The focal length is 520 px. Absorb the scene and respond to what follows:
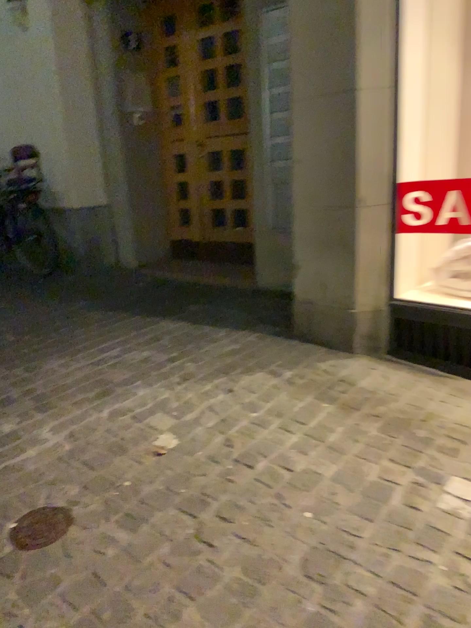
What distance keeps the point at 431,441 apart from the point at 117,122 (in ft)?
11.7

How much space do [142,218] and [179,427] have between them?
9.55 ft

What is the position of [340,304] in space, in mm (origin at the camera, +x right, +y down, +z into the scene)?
(563, -15, 2730)

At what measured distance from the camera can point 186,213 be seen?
4.56 metres

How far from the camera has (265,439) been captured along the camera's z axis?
202 cm

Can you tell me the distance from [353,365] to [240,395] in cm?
63

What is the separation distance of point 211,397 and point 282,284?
1.45 m

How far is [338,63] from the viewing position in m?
2.42

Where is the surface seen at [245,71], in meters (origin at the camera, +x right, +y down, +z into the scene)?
(0.08, -1.63, 3.57)

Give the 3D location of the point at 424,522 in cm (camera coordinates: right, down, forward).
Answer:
(57, 65, 156)

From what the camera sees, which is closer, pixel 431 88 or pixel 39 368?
pixel 39 368

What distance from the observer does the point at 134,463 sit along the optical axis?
1.89m

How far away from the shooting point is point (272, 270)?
11.8 ft

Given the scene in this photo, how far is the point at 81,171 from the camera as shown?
14.2 feet

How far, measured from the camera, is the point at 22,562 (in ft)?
4.87

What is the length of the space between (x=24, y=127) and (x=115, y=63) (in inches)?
38.0

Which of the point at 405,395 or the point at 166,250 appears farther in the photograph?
the point at 166,250

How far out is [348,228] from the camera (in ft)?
8.53

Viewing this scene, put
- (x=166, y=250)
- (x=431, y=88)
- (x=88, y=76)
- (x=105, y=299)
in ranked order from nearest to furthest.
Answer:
1. (x=431, y=88)
2. (x=105, y=299)
3. (x=88, y=76)
4. (x=166, y=250)

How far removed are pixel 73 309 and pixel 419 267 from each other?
234 cm

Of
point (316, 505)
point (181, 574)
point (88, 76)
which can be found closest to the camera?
point (181, 574)

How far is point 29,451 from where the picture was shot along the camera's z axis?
6.56 feet

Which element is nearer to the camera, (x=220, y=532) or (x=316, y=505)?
(x=220, y=532)
